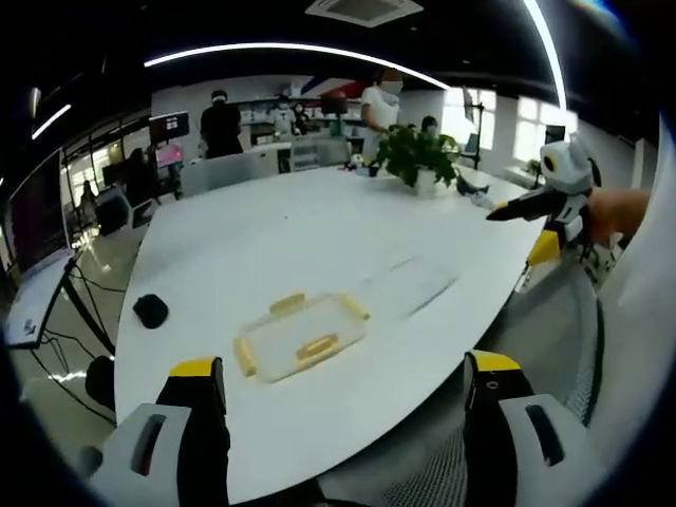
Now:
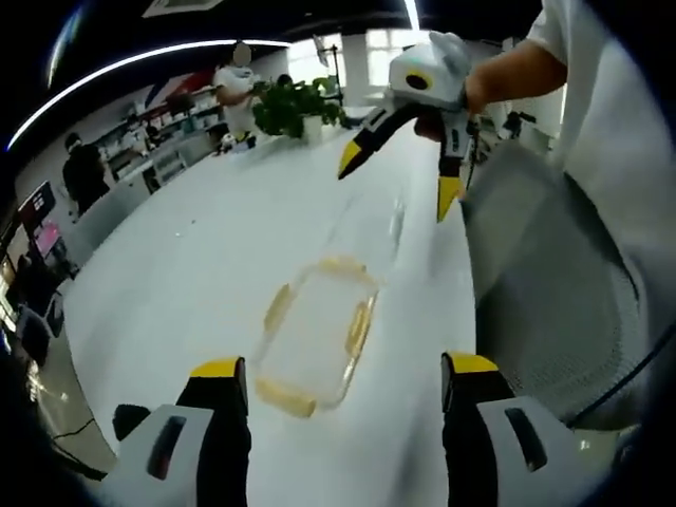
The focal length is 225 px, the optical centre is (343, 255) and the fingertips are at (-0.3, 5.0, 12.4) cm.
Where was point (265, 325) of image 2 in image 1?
[270, 310]
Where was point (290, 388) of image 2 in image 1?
[250, 352]
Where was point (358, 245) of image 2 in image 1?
[377, 299]
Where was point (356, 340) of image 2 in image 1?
[310, 355]
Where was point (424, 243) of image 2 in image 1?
[429, 328]
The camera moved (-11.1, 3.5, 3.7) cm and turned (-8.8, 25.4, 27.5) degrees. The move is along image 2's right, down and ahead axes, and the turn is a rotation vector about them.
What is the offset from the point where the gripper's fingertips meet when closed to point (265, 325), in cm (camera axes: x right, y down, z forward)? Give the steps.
Same point in image 1: (270, 310)
Lens distortion: small
Without the rotation = (270, 310) rotated by (8.8, -25.4, -27.5) degrees = (180, 344)
Parallax in x = 180 - 265 = -85 px
Pixels from centre = 180 - 343 = -163 px
Depth = (focal length · move right - pixels from centre · move ahead) / parallax = (225 · (-11.1) - (-163) · 3.7) / (-85) = (-2497.5 - (-603.1)) / (-85) = -1894.4 / (-85) = 22.3 cm
Right of the camera ≈ -8.4 cm
Down from the camera ≈ 7.7 cm
From the fingertips = (right, down, depth) - fingertips = (-8.4, 7.7, 22.3) - (-0.3, 5.0, 12.4) = (-8.1, 2.7, 9.9) cm
If I closed now, would that point be between the fingertips? no
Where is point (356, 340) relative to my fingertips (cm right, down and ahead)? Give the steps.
Same point in image 1: (310, 355)
Lens distortion: small
Without the rotation = (310, 355) rotated by (8.8, -25.4, -27.5) degrees = (253, 355)
Parallax in x = 253 - 356 = -103 px
Pixels from centre = 253 - 343 = -90 px
Depth = (focal length · move right - pixels from centre · move ahead) / parallax = (225 · (-11.1) - (-90) · 3.7) / (-103) = (-2497.5 - (-333)) / (-103) = -2164.5 / (-103) = 21.0 cm
Right of the camera ≈ 1.3 cm
Down from the camera ≈ 8.5 cm
From the fingertips = (right, down, depth) - fingertips = (1.3, 8.5, 21.0) - (-0.3, 5.0, 12.4) = (1.6, 3.5, 8.6) cm
If I closed now, would that point be between the fingertips? no
